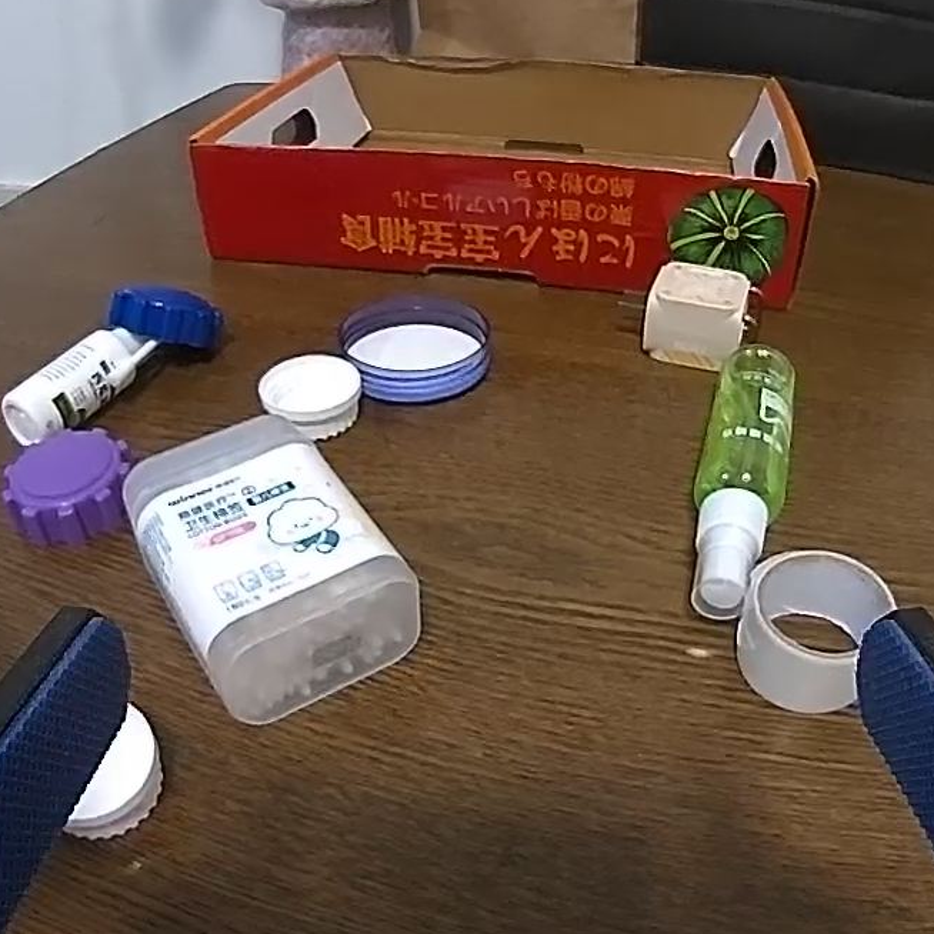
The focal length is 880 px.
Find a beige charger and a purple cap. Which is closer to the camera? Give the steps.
Beige charger: at (697, 313), depth ≈ 37.4 cm
Purple cap: at (63, 483), depth ≈ 29.0 cm
Depths: 29.0 < 37.4
Answer: purple cap
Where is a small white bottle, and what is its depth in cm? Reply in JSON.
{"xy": [74, 383], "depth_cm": 33.4}
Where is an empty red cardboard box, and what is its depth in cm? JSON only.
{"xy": [493, 232], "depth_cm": 44.0}
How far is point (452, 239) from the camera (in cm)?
44.7
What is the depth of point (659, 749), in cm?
22.3
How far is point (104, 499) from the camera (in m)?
0.29
